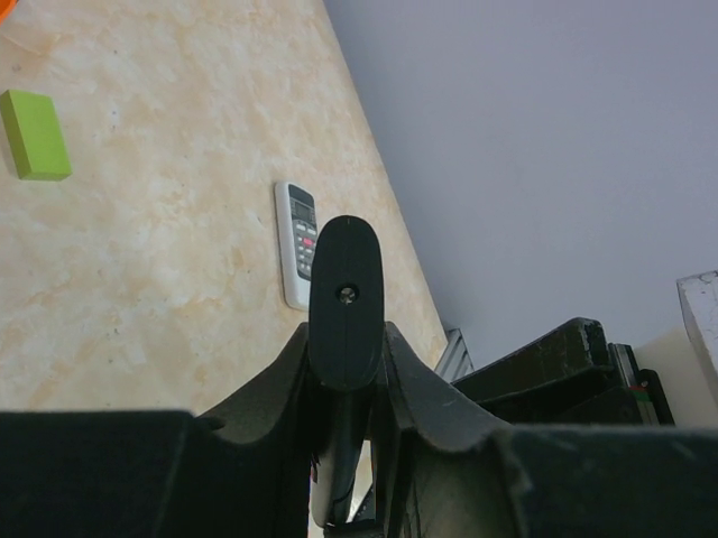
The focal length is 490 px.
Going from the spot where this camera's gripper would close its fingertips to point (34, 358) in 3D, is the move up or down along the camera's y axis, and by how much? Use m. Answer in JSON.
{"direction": "down", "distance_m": 0.029}

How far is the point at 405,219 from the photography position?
863 millimetres

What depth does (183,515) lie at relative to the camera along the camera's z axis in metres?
0.039

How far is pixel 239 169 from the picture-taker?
0.460 metres

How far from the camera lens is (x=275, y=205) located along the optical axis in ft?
1.631

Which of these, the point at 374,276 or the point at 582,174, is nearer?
the point at 374,276

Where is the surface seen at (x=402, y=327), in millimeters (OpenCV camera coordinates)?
(61, 83, 689)

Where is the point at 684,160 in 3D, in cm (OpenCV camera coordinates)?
(46.4, -15.4, 69.2)

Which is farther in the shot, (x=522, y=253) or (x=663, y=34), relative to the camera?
(x=522, y=253)

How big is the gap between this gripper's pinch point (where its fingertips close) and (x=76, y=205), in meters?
0.243

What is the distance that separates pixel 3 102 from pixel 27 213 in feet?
0.216

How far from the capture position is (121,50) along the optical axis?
1.212ft

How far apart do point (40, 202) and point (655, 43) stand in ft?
2.494

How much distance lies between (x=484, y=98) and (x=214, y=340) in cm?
59.9

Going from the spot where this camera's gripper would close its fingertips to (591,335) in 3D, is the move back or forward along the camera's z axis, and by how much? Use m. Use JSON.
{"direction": "forward", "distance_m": 0.029}

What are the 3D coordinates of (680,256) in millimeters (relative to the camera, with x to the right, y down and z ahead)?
(480, -19, 726)

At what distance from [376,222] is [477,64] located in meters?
0.305

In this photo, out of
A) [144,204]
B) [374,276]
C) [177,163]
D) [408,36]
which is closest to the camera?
[374,276]

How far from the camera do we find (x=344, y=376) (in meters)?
0.089

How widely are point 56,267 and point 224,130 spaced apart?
22.4cm

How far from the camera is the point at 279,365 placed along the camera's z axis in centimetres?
11.1

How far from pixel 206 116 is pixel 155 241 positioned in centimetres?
14.8

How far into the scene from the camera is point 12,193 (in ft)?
0.889

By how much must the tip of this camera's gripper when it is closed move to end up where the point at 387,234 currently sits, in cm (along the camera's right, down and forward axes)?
(4.6, -7.1, 58.6)

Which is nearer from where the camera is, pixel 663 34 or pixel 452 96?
pixel 663 34

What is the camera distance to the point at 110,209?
1.064 ft

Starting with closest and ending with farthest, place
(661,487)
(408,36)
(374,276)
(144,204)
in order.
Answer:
(661,487)
(374,276)
(144,204)
(408,36)
